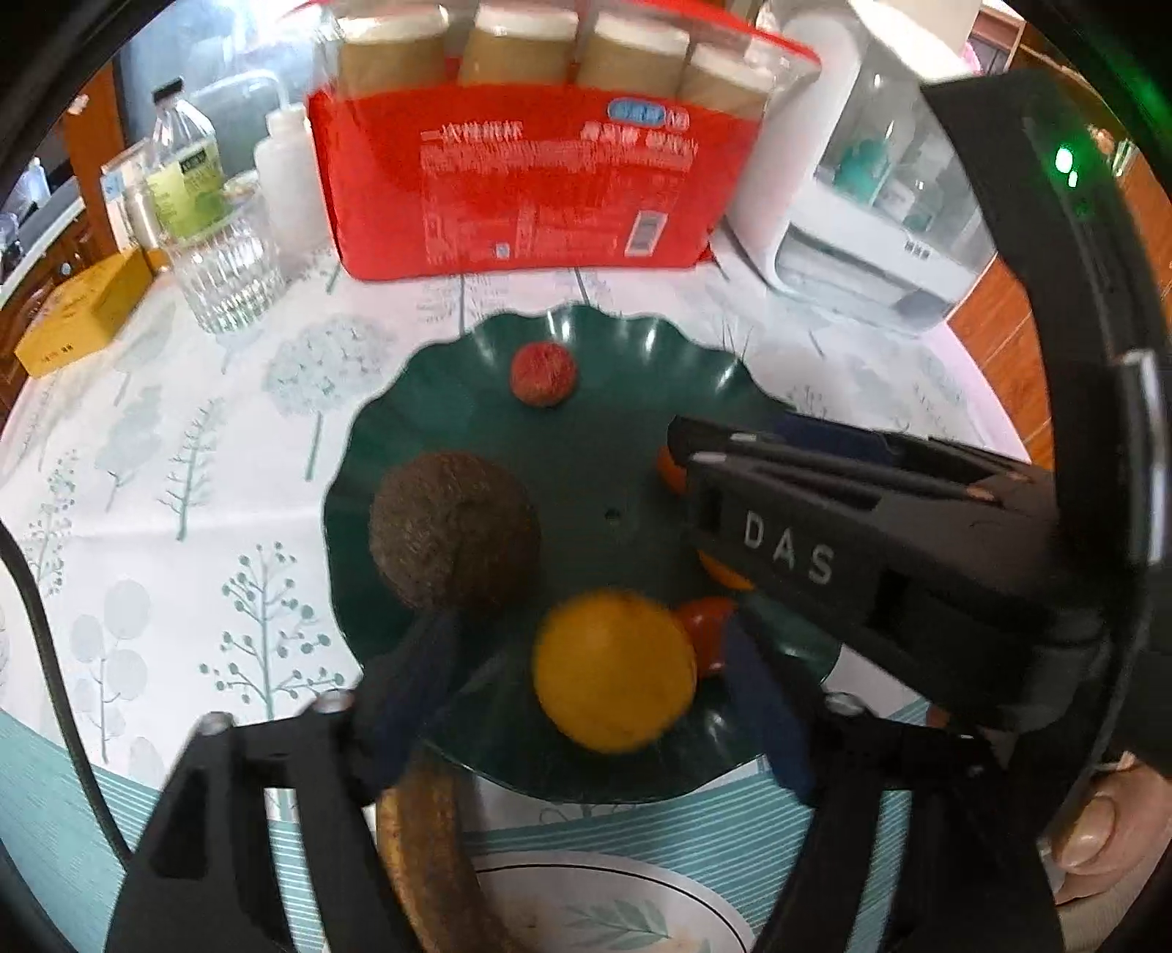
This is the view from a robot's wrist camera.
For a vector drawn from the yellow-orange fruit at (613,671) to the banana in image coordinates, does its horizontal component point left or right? Left.
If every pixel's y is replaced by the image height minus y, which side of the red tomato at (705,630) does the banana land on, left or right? Left.
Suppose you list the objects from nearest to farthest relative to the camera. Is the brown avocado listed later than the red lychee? No.
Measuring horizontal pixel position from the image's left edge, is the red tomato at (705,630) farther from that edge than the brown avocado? Yes.
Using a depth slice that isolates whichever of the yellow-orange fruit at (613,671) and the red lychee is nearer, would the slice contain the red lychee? No.
